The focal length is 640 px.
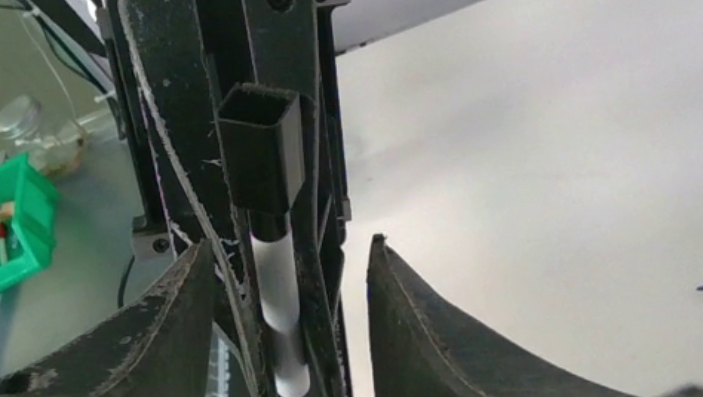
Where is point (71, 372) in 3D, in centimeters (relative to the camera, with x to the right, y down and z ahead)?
(-3.4, 2.1, 7.4)

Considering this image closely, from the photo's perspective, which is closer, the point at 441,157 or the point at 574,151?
the point at 574,151

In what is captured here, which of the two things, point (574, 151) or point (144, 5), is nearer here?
point (144, 5)

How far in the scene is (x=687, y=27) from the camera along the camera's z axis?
2.257 feet

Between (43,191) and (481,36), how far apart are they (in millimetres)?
622

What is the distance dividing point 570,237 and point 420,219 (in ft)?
0.47

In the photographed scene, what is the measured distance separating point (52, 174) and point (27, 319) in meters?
0.24

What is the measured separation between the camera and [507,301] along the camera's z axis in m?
0.58

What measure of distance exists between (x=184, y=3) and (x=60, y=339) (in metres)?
0.67

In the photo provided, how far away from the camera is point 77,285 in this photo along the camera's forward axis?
2.543 ft

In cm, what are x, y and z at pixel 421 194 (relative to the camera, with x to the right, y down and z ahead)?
(7.2, -0.4, 67.9)

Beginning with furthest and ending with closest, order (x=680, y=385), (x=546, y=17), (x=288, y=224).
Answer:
(x=546, y=17) > (x=680, y=385) > (x=288, y=224)

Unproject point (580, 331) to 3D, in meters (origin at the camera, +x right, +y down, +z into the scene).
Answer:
(0.185, 0.108, 0.540)

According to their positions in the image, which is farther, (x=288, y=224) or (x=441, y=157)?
(x=441, y=157)

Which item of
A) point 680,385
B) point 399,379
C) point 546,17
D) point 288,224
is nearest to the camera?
point 399,379

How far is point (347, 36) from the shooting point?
921 millimetres

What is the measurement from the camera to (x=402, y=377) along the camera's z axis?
8.4 centimetres

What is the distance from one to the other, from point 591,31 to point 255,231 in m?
0.67

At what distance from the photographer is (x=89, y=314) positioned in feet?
2.42

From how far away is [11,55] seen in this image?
98.0 cm

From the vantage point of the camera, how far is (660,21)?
27.81 inches

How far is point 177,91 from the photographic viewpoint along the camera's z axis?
17.8 cm

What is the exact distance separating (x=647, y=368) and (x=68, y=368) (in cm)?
51.3
